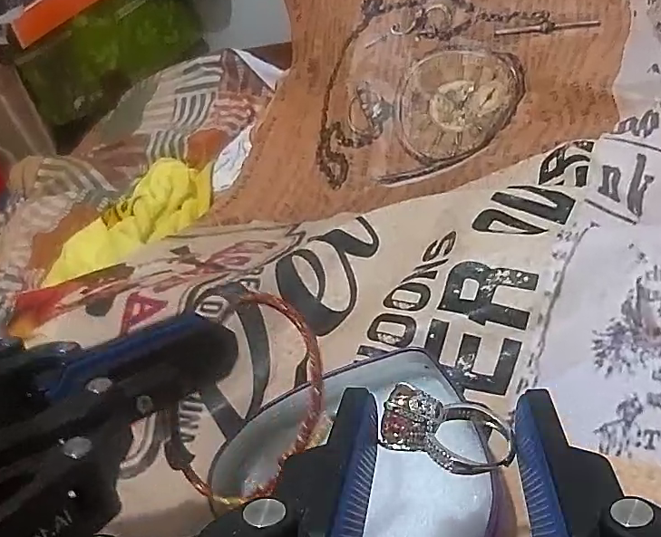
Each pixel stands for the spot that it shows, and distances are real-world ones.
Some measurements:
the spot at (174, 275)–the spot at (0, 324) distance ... 466 mm
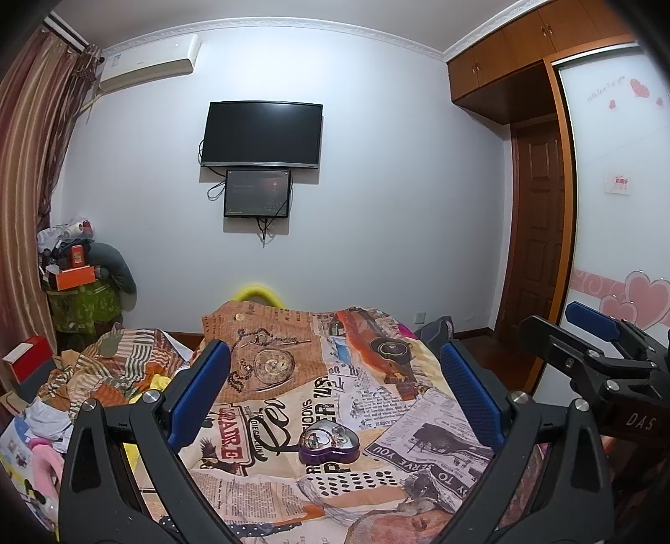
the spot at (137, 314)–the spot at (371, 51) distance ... 2572 mm
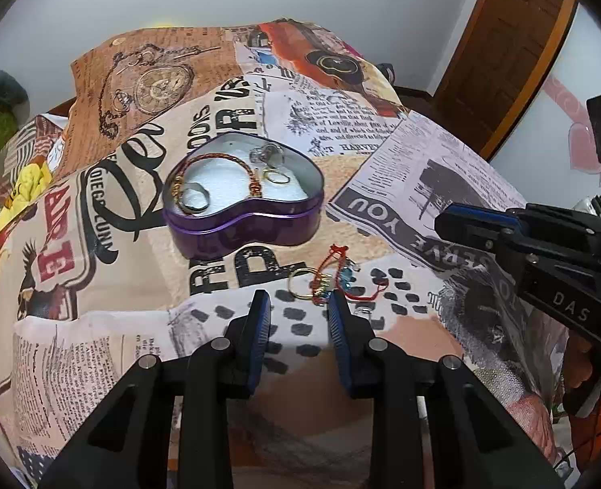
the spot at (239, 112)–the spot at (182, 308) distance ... 195 mm
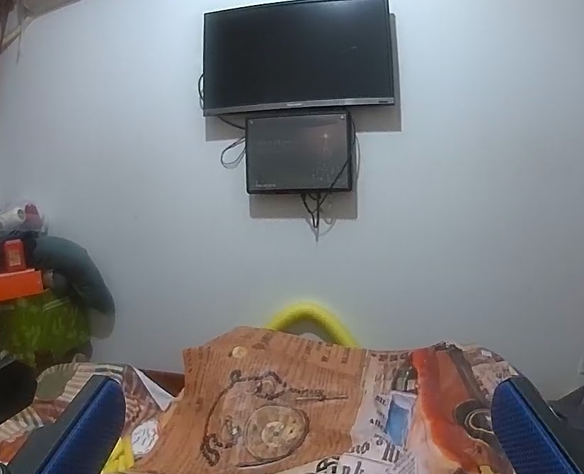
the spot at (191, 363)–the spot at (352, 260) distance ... 857 mm
